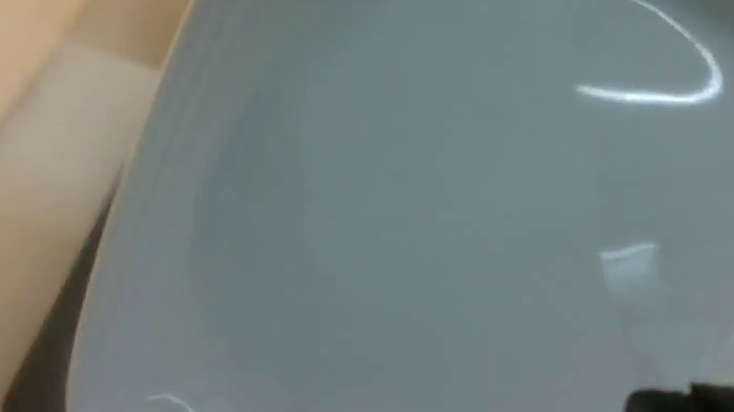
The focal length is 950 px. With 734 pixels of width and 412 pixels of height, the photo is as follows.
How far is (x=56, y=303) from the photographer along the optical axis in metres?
0.459

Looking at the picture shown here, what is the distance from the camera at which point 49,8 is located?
21.45 inches

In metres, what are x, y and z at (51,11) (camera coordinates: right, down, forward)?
(-0.181, -0.112, 0.544)

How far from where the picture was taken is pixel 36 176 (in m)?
0.495

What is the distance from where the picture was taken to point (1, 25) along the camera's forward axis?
542mm

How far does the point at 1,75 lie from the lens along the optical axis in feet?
1.726

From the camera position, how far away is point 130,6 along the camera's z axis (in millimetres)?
541

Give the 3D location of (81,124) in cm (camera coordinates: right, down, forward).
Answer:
(-15.3, -4.4, 50.8)

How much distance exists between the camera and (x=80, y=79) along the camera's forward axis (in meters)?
0.522

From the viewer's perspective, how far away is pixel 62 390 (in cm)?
43.2

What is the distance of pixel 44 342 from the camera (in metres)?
0.447
